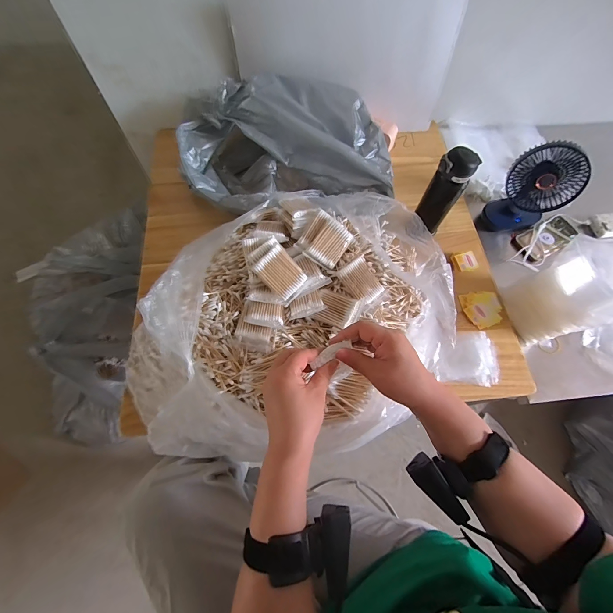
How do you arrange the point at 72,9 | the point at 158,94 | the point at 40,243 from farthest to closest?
the point at 40,243 > the point at 158,94 > the point at 72,9

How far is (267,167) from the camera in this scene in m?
0.696

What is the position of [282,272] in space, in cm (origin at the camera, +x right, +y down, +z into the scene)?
(-3.8, -5.4, 48.4)

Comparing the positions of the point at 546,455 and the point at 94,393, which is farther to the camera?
the point at 546,455

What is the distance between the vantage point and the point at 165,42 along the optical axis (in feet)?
2.243

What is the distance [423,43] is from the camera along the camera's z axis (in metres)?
0.685

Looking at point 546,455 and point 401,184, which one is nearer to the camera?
point 401,184

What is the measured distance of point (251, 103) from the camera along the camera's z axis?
25.24 inches

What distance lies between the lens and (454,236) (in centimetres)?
74.1

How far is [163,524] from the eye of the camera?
39.2 centimetres

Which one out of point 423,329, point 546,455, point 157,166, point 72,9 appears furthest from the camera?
point 546,455

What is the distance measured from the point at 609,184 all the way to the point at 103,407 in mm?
1803

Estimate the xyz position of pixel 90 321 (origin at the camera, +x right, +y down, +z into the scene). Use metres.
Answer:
(-0.567, 0.040, 0.804)

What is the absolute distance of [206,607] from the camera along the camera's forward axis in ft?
1.194

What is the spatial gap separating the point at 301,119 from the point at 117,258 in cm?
76.3

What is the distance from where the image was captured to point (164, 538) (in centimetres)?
38.7

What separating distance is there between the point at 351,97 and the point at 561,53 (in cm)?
126.9

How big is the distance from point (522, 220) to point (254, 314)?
0.760 m

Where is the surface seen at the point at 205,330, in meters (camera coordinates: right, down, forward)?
(-0.156, 0.038, 0.476)

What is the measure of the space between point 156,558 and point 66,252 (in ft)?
3.530

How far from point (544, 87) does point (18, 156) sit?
244.1 cm

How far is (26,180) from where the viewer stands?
136.6 cm

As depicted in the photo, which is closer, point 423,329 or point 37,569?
point 423,329
